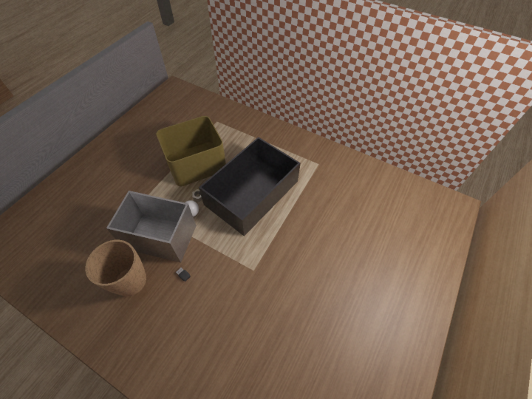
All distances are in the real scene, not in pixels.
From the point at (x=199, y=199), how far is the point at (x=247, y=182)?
12.8 cm
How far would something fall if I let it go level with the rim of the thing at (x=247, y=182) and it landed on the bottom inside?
6.9 cm
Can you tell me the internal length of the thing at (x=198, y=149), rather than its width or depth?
13.2 cm
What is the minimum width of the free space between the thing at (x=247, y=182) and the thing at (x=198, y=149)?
3.5 cm
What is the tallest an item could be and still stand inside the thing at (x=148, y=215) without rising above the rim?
9.1 cm
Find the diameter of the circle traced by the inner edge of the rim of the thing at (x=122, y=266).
8.1 cm
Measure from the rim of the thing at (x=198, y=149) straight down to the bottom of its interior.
9.1 cm
